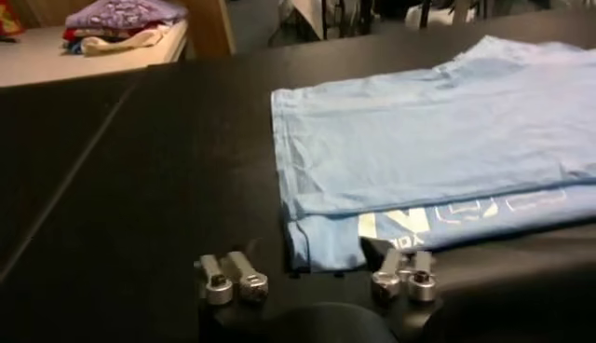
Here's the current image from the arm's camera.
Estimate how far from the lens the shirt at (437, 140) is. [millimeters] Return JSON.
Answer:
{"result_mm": 347}
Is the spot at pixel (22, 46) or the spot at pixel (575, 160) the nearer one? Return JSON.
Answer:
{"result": "spot at pixel (575, 160)"}
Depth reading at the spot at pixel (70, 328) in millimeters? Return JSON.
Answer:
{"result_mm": 220}
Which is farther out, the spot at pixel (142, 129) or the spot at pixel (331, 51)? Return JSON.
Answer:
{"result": "spot at pixel (331, 51)"}
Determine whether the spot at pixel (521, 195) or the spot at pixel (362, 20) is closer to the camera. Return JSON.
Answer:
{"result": "spot at pixel (521, 195)"}
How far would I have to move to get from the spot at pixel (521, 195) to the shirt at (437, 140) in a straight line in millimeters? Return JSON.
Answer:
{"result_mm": 102}
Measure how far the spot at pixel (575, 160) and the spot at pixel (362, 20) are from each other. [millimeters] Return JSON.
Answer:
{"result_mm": 2190}
